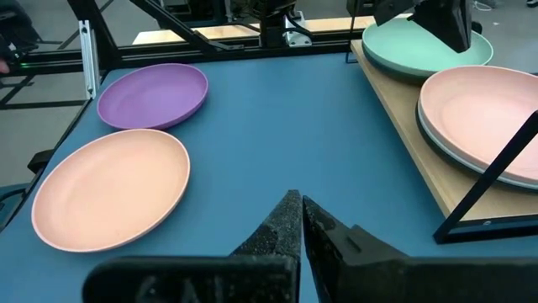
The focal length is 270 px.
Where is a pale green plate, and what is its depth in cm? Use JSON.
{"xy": [400, 45], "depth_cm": 46.4}
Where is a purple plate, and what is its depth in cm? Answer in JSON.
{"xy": [155, 96], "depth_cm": 50.9}
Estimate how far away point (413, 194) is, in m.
0.34
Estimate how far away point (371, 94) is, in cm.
48.3
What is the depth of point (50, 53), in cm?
61.2
